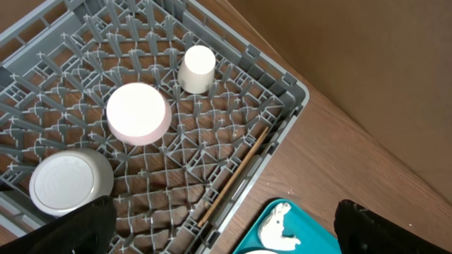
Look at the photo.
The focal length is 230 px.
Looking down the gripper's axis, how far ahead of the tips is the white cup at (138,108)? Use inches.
11.9 inches or so.

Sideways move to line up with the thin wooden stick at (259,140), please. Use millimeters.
73 millimeters to the right to line up with the thin wooden stick at (259,140).

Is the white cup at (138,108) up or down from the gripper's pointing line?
In the gripper frame, the vertical direction toward the white cup at (138,108) is down.

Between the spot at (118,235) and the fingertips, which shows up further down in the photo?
In the photo, the spot at (118,235) appears further down.

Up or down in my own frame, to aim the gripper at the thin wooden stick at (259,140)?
For pointing at the thin wooden stick at (259,140), the required vertical shift in the gripper's own frame is down.

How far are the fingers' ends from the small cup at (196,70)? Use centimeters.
Approximately 35.4 centimeters.

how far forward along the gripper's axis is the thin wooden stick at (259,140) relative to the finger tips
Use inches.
Around 14.7 inches to go.

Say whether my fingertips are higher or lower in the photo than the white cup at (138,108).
The fingertips are lower in the photo.

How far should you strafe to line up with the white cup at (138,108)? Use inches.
Something like 6.0 inches to the left.

